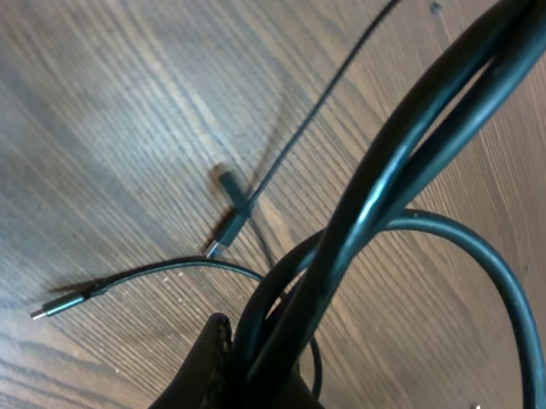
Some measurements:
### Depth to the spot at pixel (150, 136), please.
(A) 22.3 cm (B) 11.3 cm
A

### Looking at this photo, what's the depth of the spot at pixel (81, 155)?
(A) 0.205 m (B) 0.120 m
A

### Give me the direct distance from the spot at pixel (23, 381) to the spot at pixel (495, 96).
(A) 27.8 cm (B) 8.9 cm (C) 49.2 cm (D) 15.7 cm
A

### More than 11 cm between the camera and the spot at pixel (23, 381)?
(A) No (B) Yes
B

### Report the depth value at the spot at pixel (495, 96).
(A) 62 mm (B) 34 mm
A

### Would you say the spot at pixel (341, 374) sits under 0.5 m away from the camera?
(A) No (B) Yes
B

